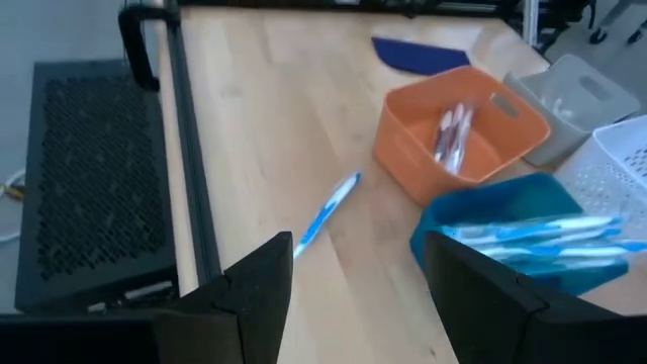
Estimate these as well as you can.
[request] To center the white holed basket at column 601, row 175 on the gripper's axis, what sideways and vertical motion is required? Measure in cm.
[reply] Right by 31.9 centimeters / down by 6.6 centimeters.
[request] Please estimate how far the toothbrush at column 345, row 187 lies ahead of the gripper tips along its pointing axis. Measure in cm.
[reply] Roughly 26.0 centimeters.
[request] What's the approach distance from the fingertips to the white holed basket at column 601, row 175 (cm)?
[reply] Roughly 27.5 centimeters.
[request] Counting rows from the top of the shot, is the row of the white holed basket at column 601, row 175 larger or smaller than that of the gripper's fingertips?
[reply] Smaller.
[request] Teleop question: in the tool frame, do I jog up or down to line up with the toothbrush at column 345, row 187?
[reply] Down.
